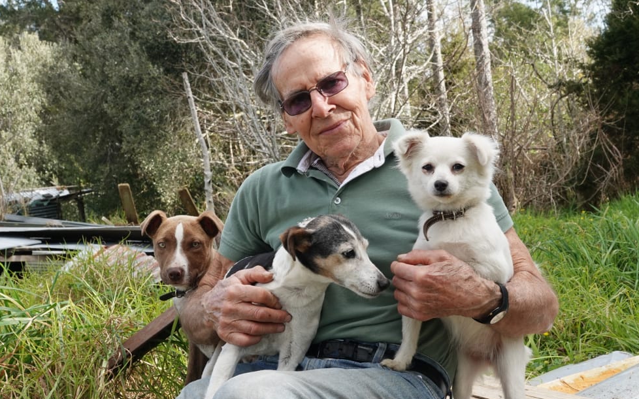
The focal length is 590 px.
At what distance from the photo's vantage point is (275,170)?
2.63m

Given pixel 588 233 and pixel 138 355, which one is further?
pixel 588 233

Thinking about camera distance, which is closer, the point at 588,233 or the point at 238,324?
the point at 238,324

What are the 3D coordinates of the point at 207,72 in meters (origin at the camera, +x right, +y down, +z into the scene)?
(-2.97, -3.36, 15.58)

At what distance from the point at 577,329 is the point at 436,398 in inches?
117

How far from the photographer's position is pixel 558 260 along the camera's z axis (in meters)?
5.46

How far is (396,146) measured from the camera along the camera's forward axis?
7.34 feet

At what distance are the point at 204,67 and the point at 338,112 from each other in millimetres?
14650

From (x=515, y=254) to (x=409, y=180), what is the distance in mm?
496

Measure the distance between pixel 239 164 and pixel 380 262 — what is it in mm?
10447

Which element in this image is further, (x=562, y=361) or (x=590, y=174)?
(x=590, y=174)

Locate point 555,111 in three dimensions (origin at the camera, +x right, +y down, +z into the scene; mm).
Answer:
(4023, -1495, 9981)

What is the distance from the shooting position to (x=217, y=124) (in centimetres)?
1416

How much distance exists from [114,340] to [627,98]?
7594 mm

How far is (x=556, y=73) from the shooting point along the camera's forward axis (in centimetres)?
1328

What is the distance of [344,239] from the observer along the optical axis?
2063 millimetres

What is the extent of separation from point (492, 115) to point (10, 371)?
21.2 feet

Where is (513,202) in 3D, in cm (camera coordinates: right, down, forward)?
(265, 4, 796)

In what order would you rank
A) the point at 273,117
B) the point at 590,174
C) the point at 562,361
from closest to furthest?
the point at 562,361
the point at 273,117
the point at 590,174

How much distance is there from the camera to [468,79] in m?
9.49

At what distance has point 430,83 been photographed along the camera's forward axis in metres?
11.0

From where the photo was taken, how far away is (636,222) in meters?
5.49

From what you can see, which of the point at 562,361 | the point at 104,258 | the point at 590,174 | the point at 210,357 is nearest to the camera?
the point at 210,357
